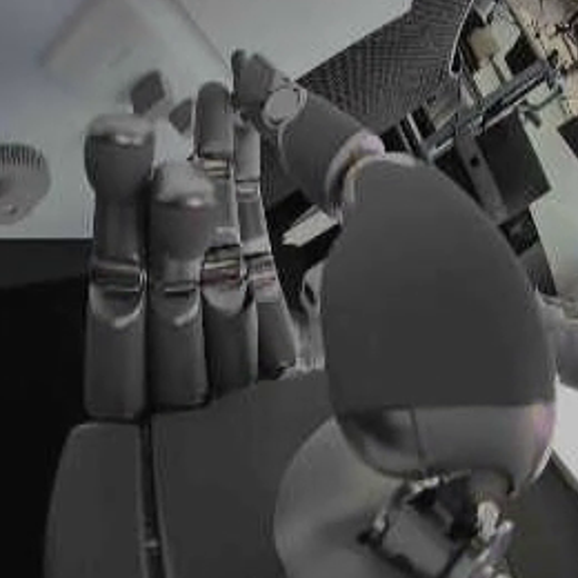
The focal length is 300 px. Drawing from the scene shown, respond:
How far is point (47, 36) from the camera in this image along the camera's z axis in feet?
0.283

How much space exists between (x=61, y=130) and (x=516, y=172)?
1.419 metres

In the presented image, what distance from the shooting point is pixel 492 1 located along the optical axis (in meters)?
0.782

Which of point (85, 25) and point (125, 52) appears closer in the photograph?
point (85, 25)

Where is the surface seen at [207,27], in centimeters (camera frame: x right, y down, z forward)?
(-4.8, -11.5, 13.6)

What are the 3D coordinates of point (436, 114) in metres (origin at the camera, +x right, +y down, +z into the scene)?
(0.978, -0.879, 1.647)

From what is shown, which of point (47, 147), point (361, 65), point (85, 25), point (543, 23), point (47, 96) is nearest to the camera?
point (85, 25)

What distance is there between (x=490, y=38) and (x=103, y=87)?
1.506m

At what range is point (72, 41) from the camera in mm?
95

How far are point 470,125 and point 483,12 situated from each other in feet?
1.332

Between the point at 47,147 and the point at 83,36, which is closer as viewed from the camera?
the point at 83,36

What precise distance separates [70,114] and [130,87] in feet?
0.131

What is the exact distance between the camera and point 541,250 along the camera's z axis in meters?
3.116

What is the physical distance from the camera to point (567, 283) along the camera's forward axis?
9.521 ft

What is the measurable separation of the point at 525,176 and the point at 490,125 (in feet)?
0.782

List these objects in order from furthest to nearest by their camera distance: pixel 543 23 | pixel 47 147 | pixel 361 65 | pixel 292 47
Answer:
pixel 543 23 → pixel 361 65 → pixel 292 47 → pixel 47 147

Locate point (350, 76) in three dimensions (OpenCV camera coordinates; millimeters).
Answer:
(69, -189, 292)

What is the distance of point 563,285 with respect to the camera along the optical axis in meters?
2.960

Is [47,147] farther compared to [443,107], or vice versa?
[443,107]

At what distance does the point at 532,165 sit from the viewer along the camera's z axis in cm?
94.8

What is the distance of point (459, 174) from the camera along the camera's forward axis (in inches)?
43.15

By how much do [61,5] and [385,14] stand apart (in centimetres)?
24.7

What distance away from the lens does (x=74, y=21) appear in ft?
0.290
